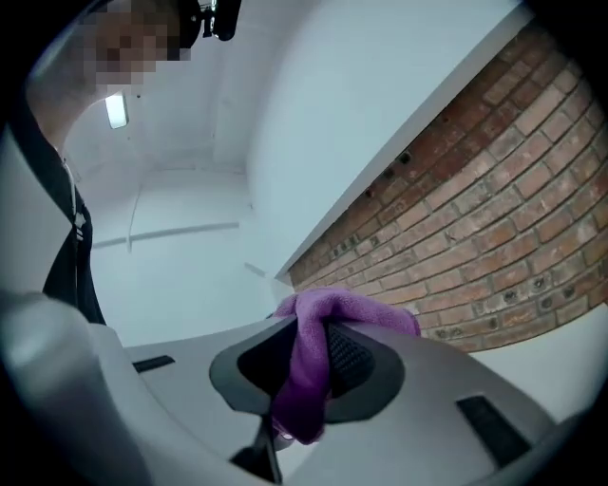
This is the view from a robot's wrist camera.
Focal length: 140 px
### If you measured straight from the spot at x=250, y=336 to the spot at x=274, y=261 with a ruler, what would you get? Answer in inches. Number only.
45.8

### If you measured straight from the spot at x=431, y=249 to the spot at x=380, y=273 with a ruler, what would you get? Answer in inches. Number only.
8.8

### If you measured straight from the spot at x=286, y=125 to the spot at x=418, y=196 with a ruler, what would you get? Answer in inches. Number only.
32.9

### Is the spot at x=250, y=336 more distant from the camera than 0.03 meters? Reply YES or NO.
YES

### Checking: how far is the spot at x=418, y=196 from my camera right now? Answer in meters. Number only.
0.379

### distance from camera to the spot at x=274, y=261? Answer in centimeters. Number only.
119.8

